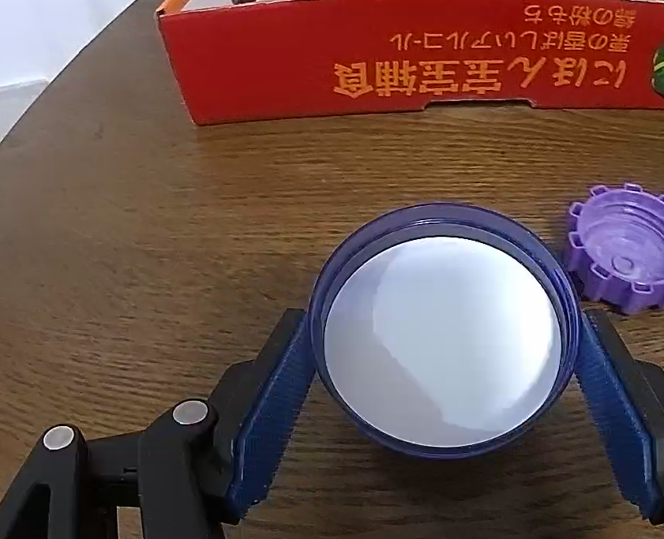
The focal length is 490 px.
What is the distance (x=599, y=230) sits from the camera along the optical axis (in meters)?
0.153

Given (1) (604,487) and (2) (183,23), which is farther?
(2) (183,23)

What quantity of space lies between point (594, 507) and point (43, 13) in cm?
84.6

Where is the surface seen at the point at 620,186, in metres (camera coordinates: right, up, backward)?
(0.128, 0.035, -0.188)

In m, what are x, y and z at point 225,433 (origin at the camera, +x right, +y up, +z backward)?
(-0.019, -0.028, -0.078)

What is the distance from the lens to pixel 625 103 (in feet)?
0.707

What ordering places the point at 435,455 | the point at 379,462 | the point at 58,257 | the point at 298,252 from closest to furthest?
1. the point at 435,455
2. the point at 379,462
3. the point at 298,252
4. the point at 58,257

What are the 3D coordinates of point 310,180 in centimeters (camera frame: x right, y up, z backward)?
(-1.0, 4.0, -22.0)

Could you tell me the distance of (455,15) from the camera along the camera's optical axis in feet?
0.616

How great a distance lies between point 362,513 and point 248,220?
128mm

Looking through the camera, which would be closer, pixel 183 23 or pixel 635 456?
pixel 635 456

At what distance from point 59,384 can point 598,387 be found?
188mm

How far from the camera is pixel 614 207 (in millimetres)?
157

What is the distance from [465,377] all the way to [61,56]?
80.7 cm

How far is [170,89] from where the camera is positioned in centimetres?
29.3

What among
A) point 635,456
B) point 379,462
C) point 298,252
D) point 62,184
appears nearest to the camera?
point 635,456

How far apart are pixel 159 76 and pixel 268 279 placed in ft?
0.677

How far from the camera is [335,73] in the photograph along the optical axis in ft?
0.727

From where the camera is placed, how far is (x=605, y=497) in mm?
117

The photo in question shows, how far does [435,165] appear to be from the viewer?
0.213 meters

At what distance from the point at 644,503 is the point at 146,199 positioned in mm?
232

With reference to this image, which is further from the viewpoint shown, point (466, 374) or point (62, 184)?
point (62, 184)

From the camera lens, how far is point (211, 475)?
73 mm
